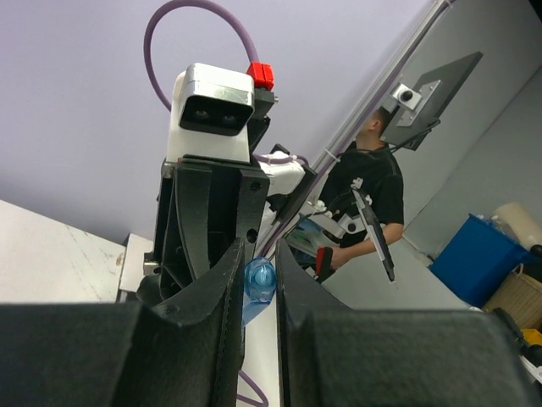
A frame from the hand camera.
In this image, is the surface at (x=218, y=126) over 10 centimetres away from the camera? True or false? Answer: True.
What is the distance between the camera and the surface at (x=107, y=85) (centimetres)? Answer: Depth: 62.7 centimetres.
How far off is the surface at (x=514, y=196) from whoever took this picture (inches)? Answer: The surface at (x=514, y=196) sits about 92.8 inches away.
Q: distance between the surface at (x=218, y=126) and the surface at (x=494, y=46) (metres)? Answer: It's about 2.903 metres.
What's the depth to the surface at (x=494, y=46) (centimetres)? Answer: Looks like 236.0 centimetres.
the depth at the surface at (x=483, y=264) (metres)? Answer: The surface at (x=483, y=264) sits about 2.054 metres away.
